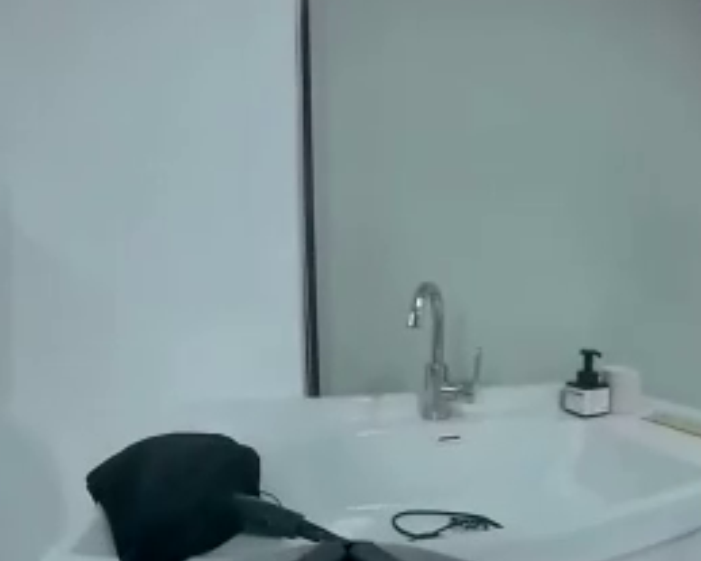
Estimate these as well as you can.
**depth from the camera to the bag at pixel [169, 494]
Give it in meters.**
0.320 m

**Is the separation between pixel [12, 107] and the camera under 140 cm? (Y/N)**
Y

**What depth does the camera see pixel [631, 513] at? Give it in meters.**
0.317 m

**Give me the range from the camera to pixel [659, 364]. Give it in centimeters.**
102.0 cm

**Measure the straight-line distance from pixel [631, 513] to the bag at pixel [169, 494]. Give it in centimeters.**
45.0 cm

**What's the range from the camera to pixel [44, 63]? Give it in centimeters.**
80.4 cm

